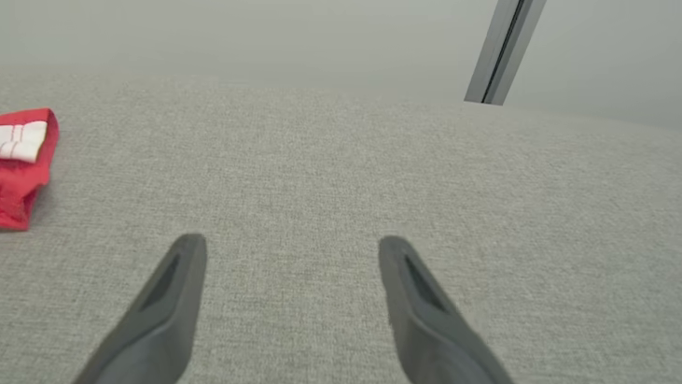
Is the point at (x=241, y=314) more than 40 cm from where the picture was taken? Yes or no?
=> no
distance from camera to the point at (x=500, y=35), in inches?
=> Around 27.9 in.
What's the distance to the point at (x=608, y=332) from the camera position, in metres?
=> Looks like 0.206 m.
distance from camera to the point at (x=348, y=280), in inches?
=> I'd say 8.2 in.
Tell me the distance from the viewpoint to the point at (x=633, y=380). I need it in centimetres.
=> Roughly 18.7 cm.
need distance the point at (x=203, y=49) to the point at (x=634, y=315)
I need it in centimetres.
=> Straight line: 64.9 cm.
